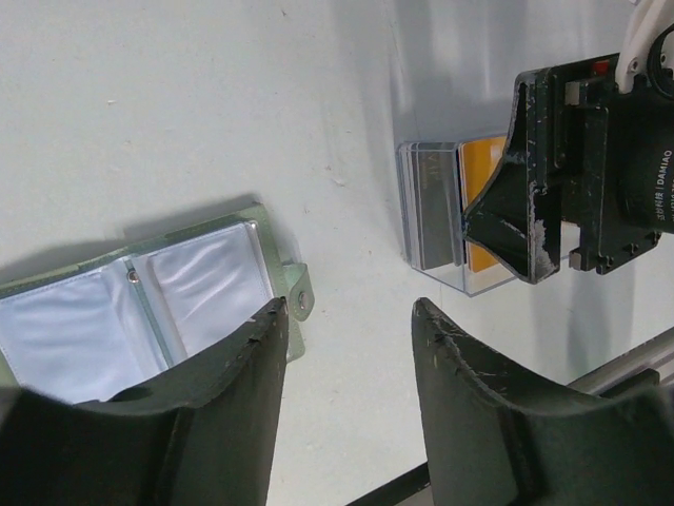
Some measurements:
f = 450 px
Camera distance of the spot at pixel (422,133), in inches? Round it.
Around 12 in.
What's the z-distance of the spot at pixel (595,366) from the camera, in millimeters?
454 mm.
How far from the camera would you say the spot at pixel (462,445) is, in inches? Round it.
It's 3 in away.
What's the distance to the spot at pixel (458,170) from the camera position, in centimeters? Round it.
Approximately 28 cm.
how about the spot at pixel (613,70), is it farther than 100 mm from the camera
Yes.
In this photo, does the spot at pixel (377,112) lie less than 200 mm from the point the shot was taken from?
No.
